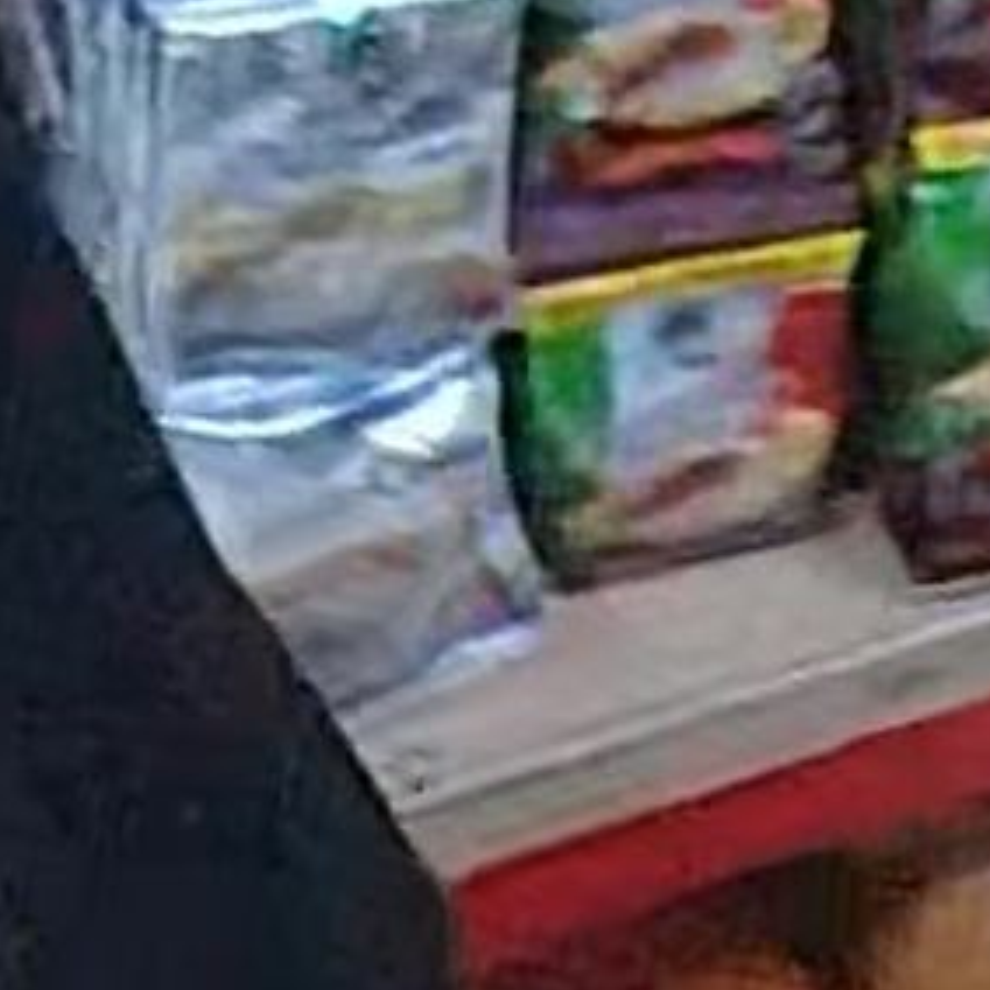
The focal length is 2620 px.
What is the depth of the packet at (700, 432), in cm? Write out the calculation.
Opposite edges: (502, 408), (851, 408)
Physical size ≈ 9.0 cm
Size in the image = 851 − 502 = 349 px
Distance from the camera = focal length × physical size / size in the image = 2620 × 9.0 / 349 = 67.6 cm
